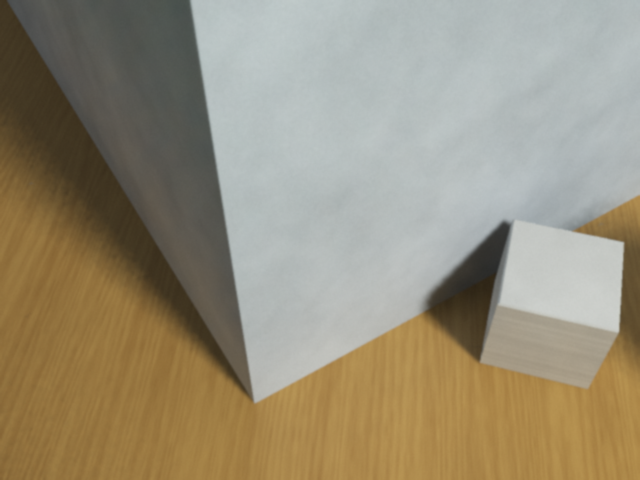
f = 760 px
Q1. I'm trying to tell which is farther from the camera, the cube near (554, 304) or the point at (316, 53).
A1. cube near (554, 304)

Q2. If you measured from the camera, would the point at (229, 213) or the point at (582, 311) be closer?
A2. point at (229, 213)

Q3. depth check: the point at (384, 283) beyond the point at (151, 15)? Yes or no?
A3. Yes.

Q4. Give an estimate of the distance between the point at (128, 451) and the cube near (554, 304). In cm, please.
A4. 18.2

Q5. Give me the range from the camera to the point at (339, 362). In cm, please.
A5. 33.9

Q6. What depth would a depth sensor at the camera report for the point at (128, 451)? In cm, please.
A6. 31.3

